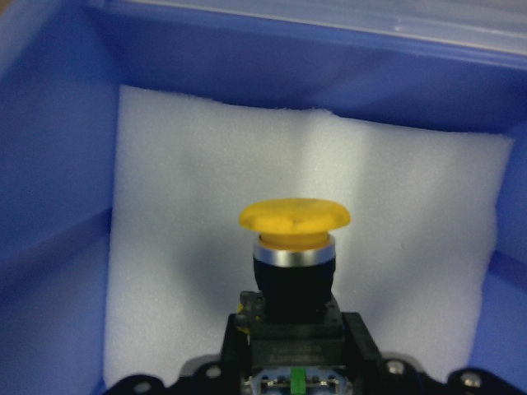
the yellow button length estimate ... 39 mm
